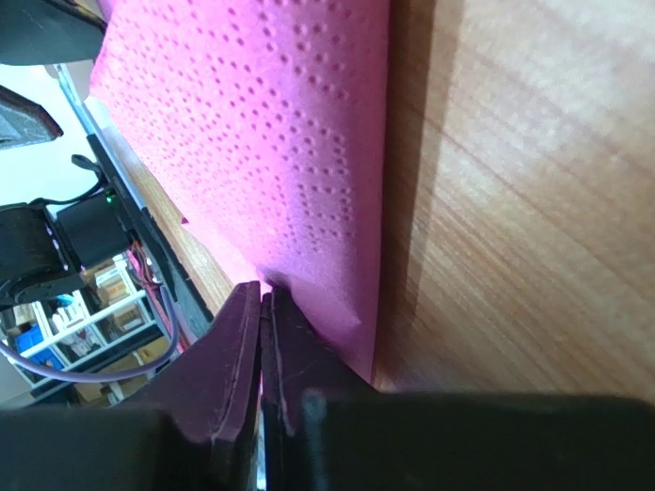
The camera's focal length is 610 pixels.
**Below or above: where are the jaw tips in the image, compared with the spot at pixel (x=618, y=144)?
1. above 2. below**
2. below

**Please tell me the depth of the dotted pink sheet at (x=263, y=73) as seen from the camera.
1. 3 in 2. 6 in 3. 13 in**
1. 3 in

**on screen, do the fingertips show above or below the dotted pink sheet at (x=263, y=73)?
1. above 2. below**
2. below

